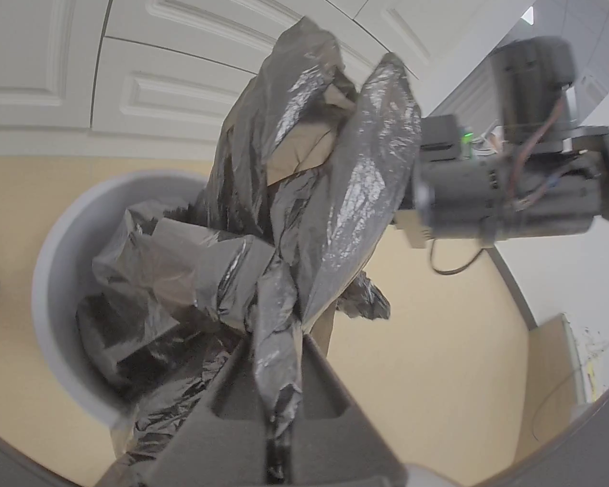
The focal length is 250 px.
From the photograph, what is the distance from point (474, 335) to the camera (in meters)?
0.99

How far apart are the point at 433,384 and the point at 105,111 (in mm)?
1042

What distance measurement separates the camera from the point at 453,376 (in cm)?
75.0

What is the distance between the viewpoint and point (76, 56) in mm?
197

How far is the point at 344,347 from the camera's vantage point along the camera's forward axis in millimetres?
553

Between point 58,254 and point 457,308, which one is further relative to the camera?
point 457,308

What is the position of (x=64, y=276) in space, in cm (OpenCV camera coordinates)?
(-18.2, 3.4, 14.2)

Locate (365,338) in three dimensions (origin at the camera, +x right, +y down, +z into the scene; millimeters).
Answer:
(152, 238, 608)

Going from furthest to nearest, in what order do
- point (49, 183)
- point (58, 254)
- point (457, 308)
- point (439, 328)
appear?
point (457, 308), point (439, 328), point (49, 183), point (58, 254)

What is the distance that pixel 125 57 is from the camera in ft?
0.80

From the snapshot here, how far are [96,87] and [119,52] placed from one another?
0.241 ft

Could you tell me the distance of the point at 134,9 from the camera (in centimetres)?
18.8

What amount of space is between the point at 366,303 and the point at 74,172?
2.002 ft

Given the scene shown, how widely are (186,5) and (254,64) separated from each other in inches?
6.56

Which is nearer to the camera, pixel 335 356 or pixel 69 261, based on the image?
pixel 69 261

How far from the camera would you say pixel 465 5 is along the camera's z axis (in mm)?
399

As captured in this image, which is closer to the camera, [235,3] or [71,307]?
[71,307]

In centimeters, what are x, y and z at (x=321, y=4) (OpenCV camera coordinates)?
(4.1, -40.1, 30.2)

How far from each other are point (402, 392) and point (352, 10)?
86.2 centimetres

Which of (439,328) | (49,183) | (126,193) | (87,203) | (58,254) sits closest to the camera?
(58,254)

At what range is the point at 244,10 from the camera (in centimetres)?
26.6

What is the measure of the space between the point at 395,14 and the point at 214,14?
1.273 ft

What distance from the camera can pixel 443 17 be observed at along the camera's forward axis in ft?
1.38
